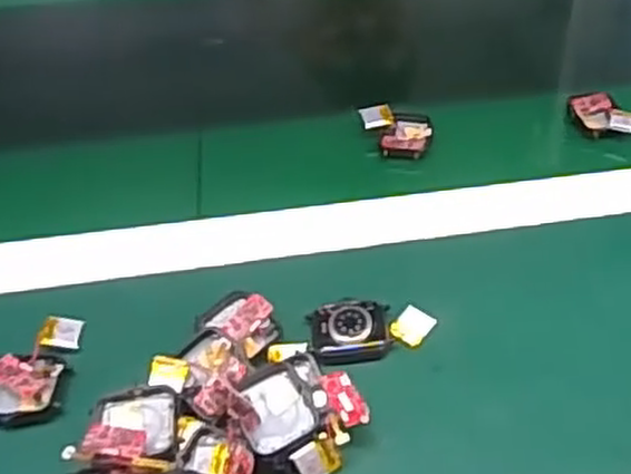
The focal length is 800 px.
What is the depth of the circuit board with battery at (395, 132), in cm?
60.1
